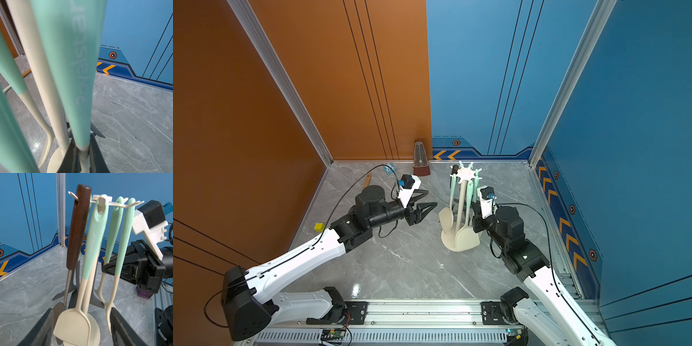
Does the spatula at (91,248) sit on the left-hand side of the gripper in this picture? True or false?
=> false
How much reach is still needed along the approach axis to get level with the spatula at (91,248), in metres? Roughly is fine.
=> 0.06 m
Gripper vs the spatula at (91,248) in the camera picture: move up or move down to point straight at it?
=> up
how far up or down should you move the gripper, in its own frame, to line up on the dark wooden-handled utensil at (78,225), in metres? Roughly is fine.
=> up by 0.07 m
